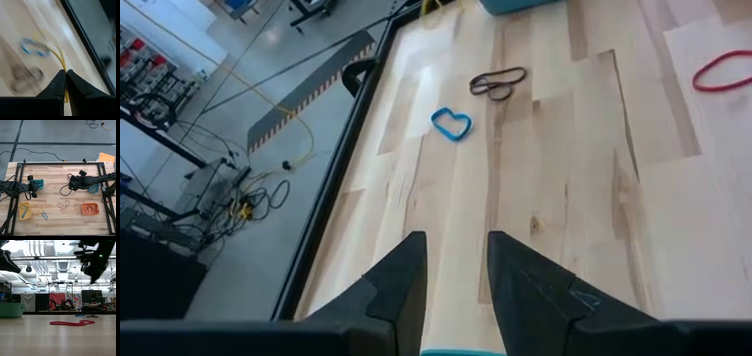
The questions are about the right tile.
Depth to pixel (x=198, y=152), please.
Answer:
11.7 ft
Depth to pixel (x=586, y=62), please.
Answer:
1.3 ft
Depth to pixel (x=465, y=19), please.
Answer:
1.9 ft
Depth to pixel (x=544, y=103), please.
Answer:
1.3 ft
